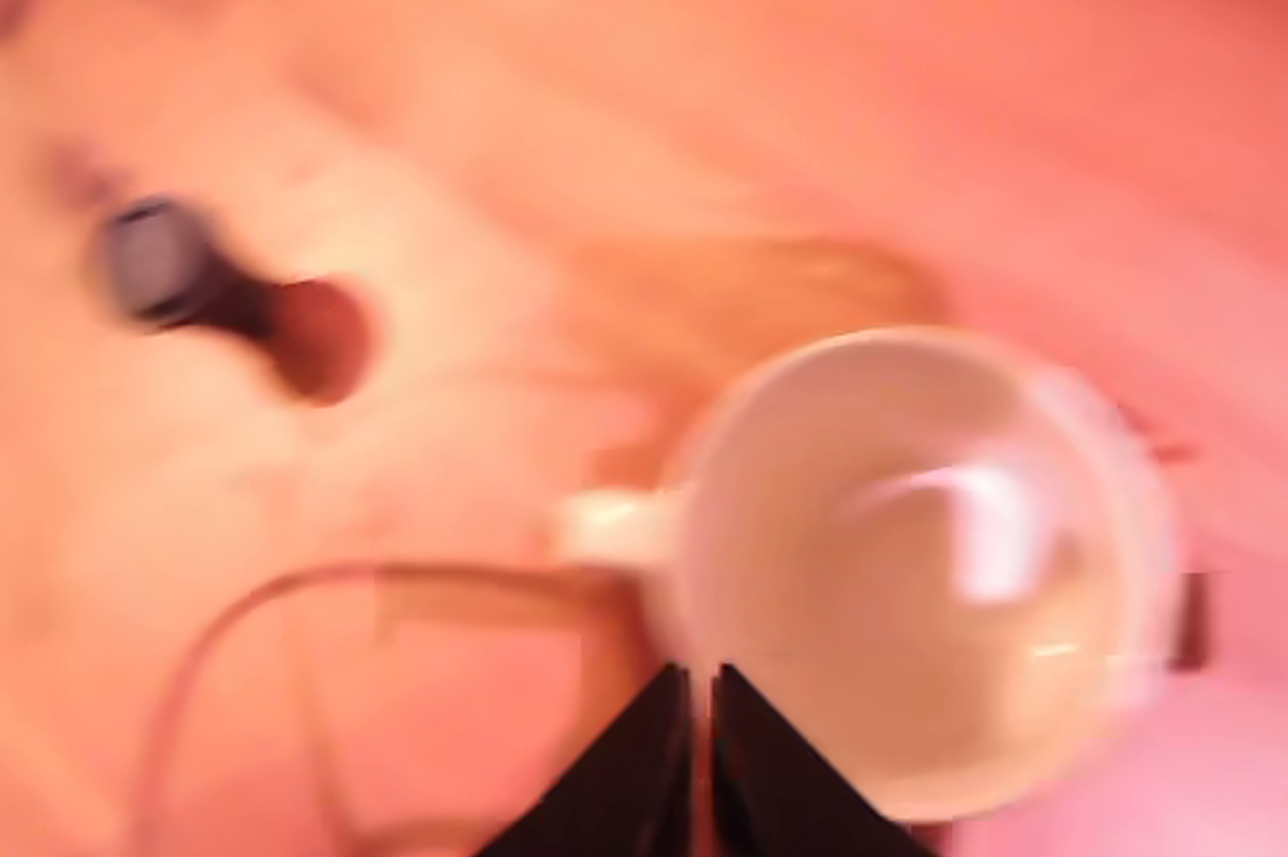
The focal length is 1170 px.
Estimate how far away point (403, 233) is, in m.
0.33
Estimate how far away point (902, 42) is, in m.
0.30
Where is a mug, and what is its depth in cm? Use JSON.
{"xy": [912, 525], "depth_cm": 27.7}
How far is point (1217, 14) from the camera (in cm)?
28.4
